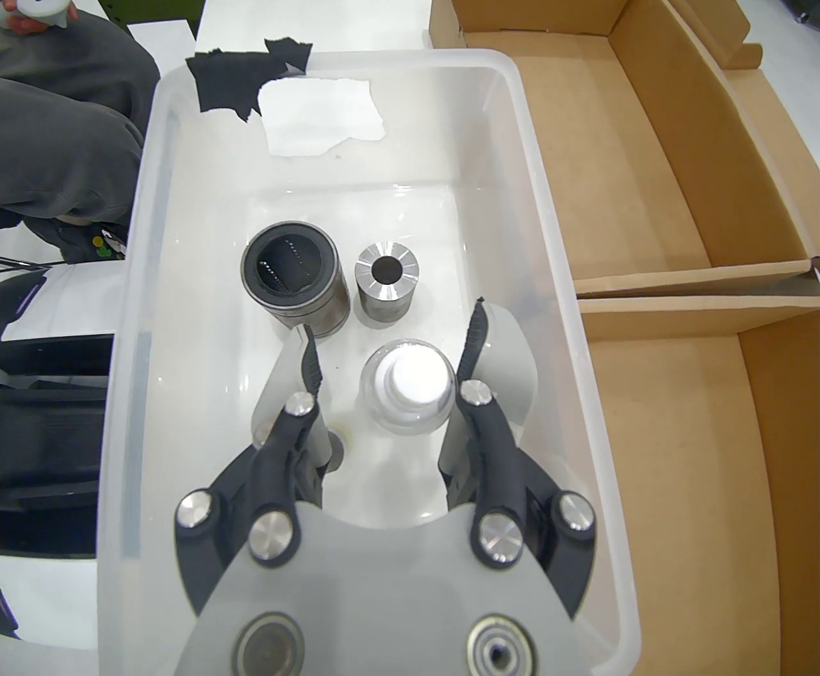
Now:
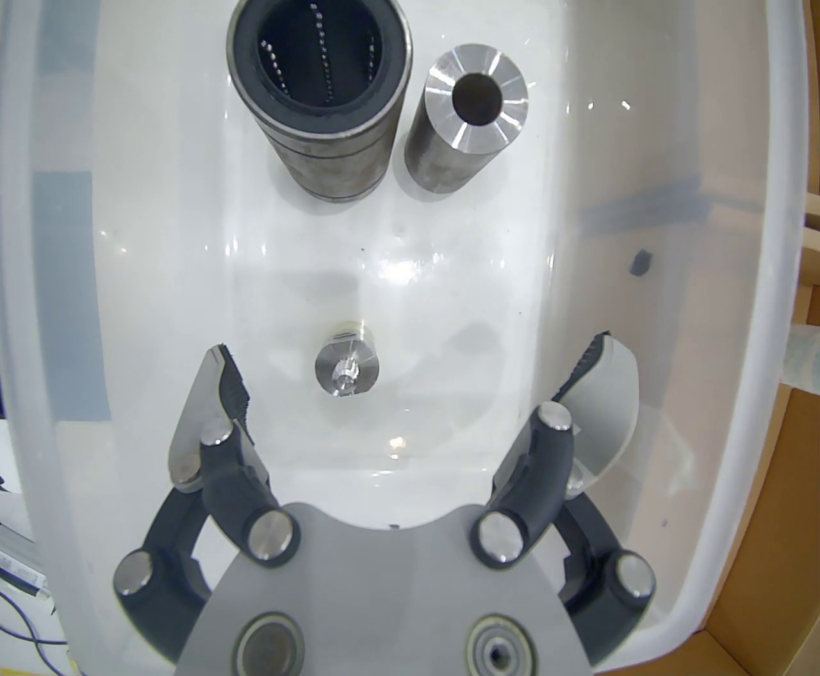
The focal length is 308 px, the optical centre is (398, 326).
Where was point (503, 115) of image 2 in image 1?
[404, 274]
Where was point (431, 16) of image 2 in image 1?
[369, 219]
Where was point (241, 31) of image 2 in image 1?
[248, 260]
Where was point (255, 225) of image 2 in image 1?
[261, 361]
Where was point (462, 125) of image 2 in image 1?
[382, 285]
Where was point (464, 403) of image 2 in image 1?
[435, 485]
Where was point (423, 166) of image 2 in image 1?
[369, 309]
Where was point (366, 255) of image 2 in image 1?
[339, 371]
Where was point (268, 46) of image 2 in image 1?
[264, 263]
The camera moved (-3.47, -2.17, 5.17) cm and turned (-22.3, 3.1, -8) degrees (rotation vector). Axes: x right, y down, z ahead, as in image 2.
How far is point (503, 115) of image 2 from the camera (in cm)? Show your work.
Match in image 1: (404, 274)
Lens distortion: too large to triangulate
Depth by eye ≈ 10.4 cm
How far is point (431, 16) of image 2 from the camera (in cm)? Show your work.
Match in image 1: (369, 219)
Lens distortion: too large to triangulate
Depth by eye ≈ 14.3 cm
